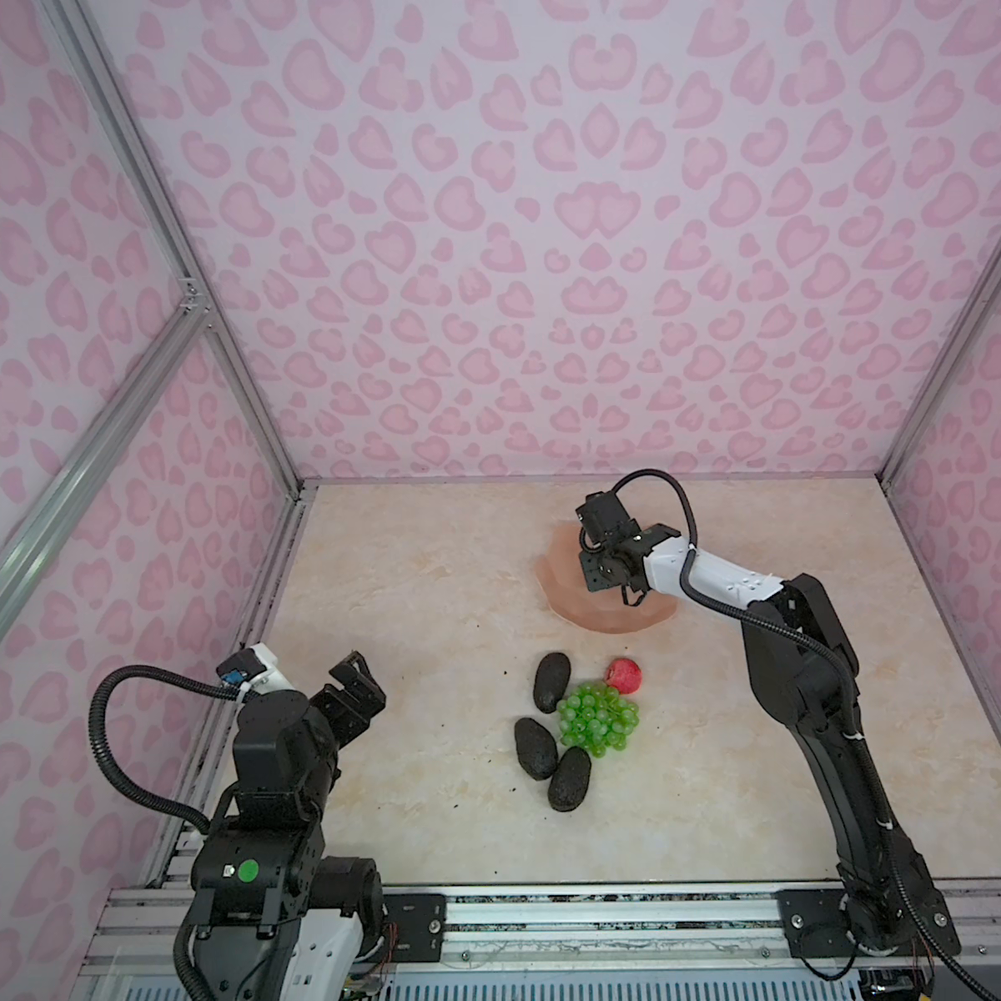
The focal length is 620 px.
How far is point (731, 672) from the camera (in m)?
0.970
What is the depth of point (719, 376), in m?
1.095
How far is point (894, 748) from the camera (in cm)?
88.7
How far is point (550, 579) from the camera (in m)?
1.046
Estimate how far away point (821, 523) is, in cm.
117.9
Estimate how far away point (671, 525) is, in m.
1.164
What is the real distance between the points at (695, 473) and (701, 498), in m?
0.076
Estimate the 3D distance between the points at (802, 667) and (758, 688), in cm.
5.6
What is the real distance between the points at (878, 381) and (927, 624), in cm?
42.9
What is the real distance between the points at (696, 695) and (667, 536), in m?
0.298
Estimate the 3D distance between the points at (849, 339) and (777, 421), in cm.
18.8
